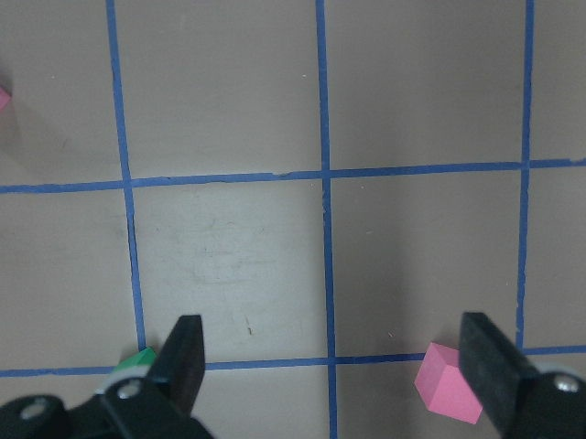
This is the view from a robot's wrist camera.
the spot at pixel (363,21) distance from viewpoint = 0.49 meters
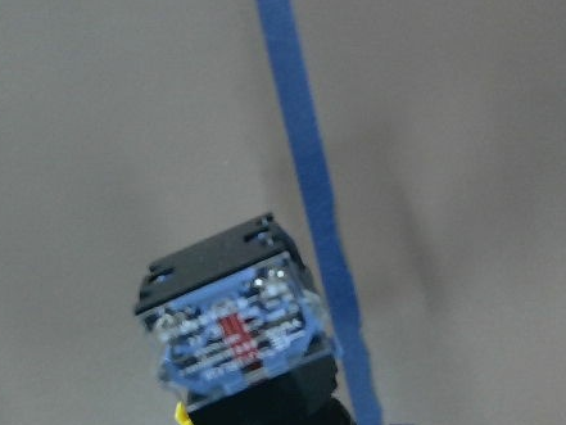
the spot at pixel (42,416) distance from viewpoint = 0.21 meters
